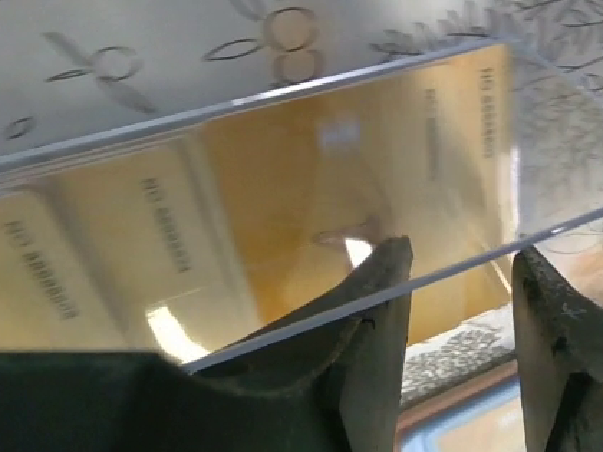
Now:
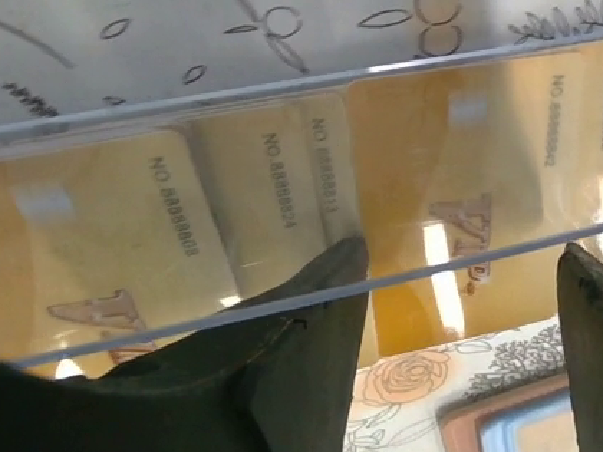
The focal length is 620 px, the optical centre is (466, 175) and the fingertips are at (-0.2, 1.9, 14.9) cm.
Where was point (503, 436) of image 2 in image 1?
[423, 446]
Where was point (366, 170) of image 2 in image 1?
[237, 207]
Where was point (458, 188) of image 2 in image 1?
[341, 215]
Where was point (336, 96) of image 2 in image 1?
[194, 135]
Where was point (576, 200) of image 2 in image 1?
[465, 211]
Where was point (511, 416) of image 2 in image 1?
[429, 427]
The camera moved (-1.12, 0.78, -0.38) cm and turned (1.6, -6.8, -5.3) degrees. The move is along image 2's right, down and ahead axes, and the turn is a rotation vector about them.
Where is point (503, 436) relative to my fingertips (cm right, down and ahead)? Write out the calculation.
In image 1: (423, 446)
Lens distortion: small
Without the rotation = (423, 446) rotated by (-1.6, 6.8, 5.3) degrees = (471, 464)
Disparity in x = 471 - 503 = -32 px
Pixels from centre = 471 - 466 = 5 px
Depth = (focal length × move right - pixels from centre × move ahead) / disparity = (620 × (-1.12) - 5 × (-0.38)) / (-32) = (-694.4 - (-1.9)) / (-32) = -692.5 / (-32) = 21.6 cm
Right of the camera = (x - centre x) × depth / focal length = (503 - 466) × 21.6 / 620 = 1.3 cm
Down from the camera = (y - centre y) × depth / focal length = (436 - 175) × 21.6 / 620 = 9.1 cm
Offset = (right, down, depth) - fingertips = (1.3, 9.1, 21.6) - (-0.2, 1.9, 14.9) = (1.5, 7.2, 6.7) cm
Is that point where the fingertips would close? no
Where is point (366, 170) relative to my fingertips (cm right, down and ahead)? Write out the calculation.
In image 1: (237, 207)
Lens distortion: small
Without the rotation = (237, 207) rotated by (-1.6, 6.8, 5.3) degrees = (314, 206)
Disparity in x = 314 - 366 = -52 px
Pixels from centre = 314 - 466 = -152 px
Depth = (focal length × move right - pixels from centre × move ahead) / disparity = (620 × (-1.12) - (-152) × (-0.38)) / (-52) = (-694.4 - 57.76) / (-52) = -752.16 / (-52) = 14.5 cm
Right of the camera = (x - centre x) × depth / focal length = (366 - 466) × 14.5 / 620 = -2.3 cm
Down from the camera = (y - centre y) × depth / focal length = (170 - 175) × 14.5 / 620 = -0.1 cm
Offset = (right, down, depth) - fingertips = (-2.3, -0.1, 14.5) - (-0.2, 1.9, 14.9) = (-2.1, -2.0, -0.4) cm
Is that point where the fingertips would close? maybe
